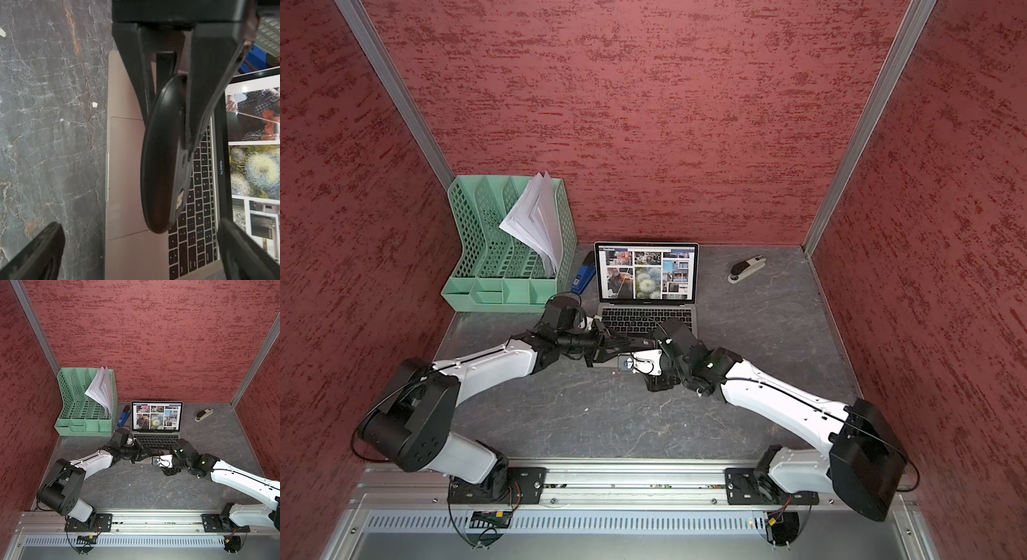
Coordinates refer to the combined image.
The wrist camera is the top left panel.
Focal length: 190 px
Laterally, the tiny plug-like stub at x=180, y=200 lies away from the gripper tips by 2.9 centimetres right.
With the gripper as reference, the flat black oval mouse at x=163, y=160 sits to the right.
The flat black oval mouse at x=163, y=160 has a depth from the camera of 11.7 centimetres.
